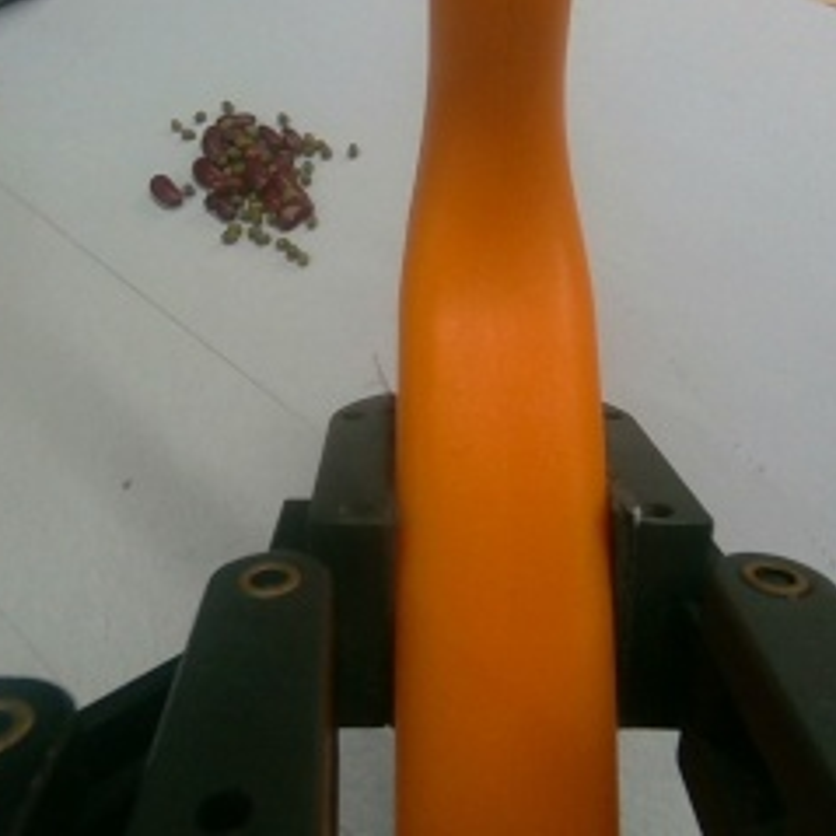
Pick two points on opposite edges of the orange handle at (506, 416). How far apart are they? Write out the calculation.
Physical size ≈ 2.2 cm
Endpoints: (400, 416), (599, 416)
Size in pixels = 599 - 400 = 199 px
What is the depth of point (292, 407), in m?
0.227
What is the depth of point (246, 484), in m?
0.215
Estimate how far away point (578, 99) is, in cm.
30.2
